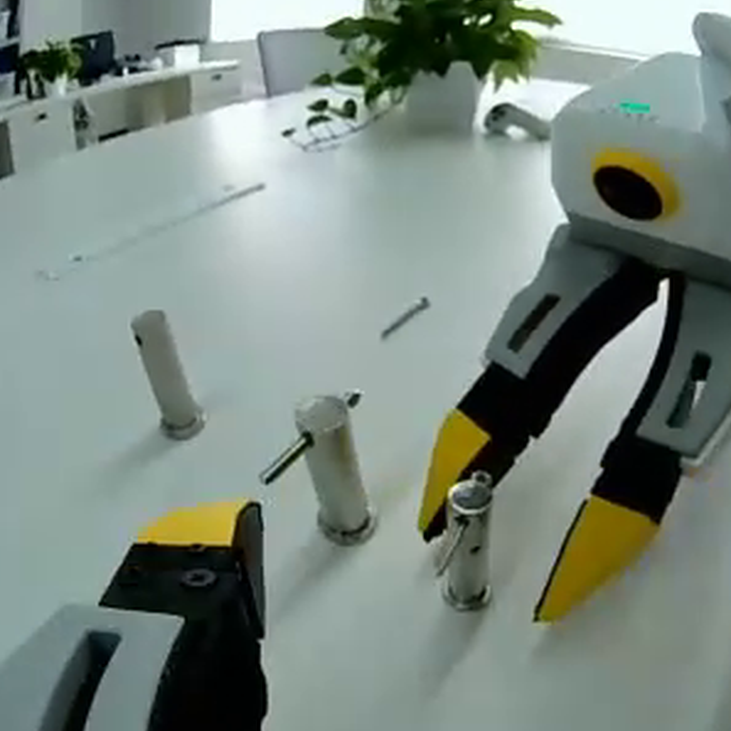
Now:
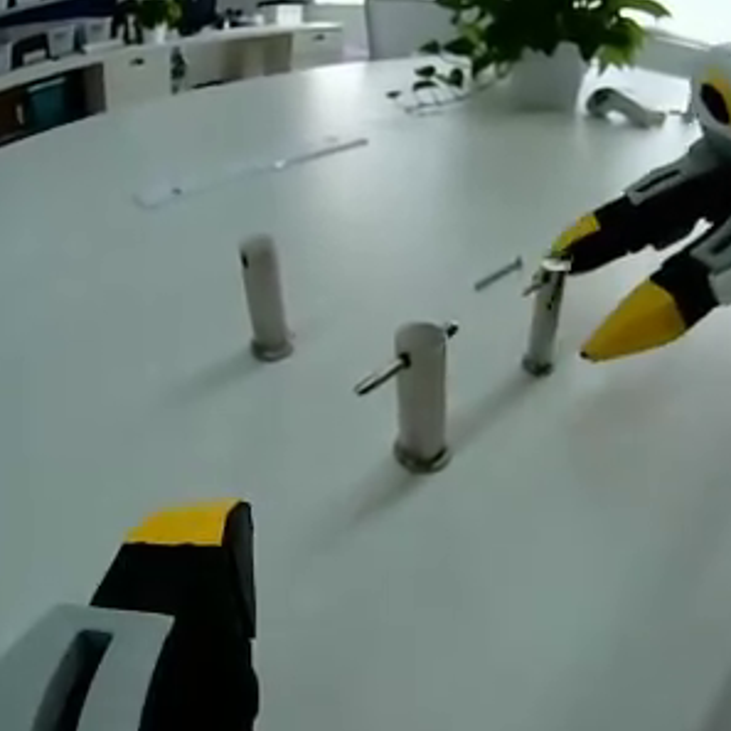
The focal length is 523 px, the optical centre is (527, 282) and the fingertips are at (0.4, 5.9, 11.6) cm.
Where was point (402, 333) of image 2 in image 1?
[302, 412]
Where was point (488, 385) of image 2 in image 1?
[407, 442]
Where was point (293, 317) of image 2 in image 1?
[198, 391]
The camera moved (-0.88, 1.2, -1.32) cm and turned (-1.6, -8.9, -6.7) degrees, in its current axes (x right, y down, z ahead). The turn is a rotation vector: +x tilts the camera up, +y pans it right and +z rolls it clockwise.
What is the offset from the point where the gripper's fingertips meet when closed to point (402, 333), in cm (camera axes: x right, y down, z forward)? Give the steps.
Same point in image 1: (302, 412)
Lens distortion: too large to triangulate
Depth by eye ≈ 18.8 cm
Right of the camera = (x − centre x) × depth ÷ focal length = (402 − 527) × 18.8 ÷ 523 = -4.5 cm
Down from the camera = (y − centre y) × depth ÷ focal length = (333 − 282) × 18.8 ÷ 523 = 1.8 cm
From the fingertips = (right, down, depth) − fingertips = (-4.5, 1.8, 18.8) − (0.4, 5.9, 11.6) = (-4.9, -4.1, 7.2) cm
Between the fingers? no
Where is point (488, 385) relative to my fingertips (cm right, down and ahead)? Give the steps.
Same point in image 1: (407, 442)
Lens distortion: too large to triangulate
Depth by eye ≈ 26.6 cm
Right of the camera = (x − centre x) × depth ÷ focal length = (488 − 527) × 26.6 ÷ 523 = -2.0 cm
Down from the camera = (y − centre y) × depth ÷ focal length = (385 − 282) × 26.6 ÷ 523 = 5.2 cm
From the fingertips = (right, down, depth) − fingertips = (-2.0, 5.2, 26.6) − (0.4, 5.9, 11.6) = (-2.4, -0.7, 15.0) cm
Between the fingers? no
